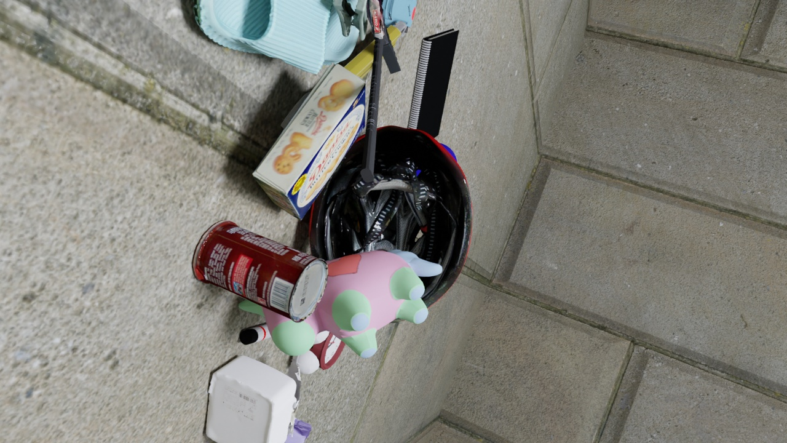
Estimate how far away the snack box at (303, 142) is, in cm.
62.4
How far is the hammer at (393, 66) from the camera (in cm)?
56.9
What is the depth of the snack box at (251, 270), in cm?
58.7
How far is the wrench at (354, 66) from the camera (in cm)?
69.2
